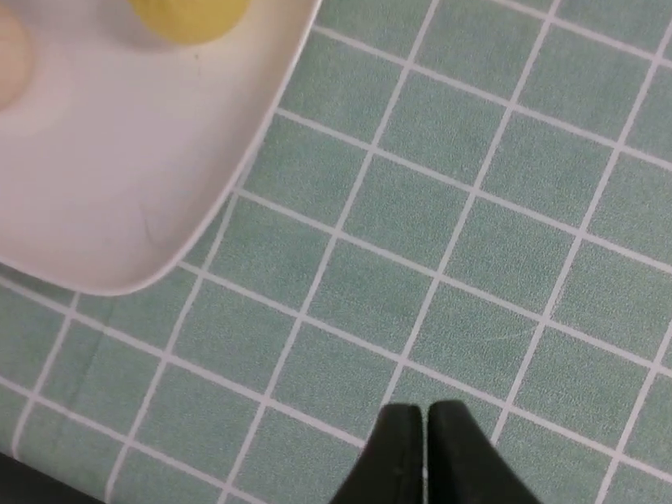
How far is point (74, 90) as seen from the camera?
350 millimetres

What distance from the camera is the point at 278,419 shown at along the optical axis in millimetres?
324

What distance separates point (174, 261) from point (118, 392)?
7.1cm

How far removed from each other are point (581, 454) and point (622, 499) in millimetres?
24

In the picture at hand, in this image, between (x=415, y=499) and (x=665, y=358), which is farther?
(x=665, y=358)

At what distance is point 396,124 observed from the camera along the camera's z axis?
32.6 cm

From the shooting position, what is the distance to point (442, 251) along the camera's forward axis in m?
0.318

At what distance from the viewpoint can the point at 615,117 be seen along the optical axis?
31.0 cm

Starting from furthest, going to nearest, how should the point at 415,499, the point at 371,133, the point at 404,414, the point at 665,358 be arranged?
the point at 371,133, the point at 665,358, the point at 404,414, the point at 415,499

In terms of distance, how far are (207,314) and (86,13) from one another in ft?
0.491

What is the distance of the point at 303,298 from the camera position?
32.8 centimetres

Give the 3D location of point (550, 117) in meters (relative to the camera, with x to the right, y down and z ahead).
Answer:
(0.093, -0.058, 0.315)

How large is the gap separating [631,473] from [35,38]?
0.328 m

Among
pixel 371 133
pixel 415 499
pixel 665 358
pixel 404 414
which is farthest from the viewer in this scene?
pixel 371 133

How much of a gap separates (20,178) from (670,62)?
0.294 metres

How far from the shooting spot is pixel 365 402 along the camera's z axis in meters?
0.318

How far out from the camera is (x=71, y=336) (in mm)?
345

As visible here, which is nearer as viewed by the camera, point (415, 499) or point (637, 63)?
point (415, 499)

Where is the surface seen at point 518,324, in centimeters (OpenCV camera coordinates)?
(7.8, 3.1, 31.0)

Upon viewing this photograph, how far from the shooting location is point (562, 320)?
1.006 feet

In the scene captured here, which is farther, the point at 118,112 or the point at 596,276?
the point at 118,112

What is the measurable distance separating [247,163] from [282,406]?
11.0cm

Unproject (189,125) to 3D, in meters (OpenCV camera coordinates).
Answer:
(-0.065, -0.057, 0.338)
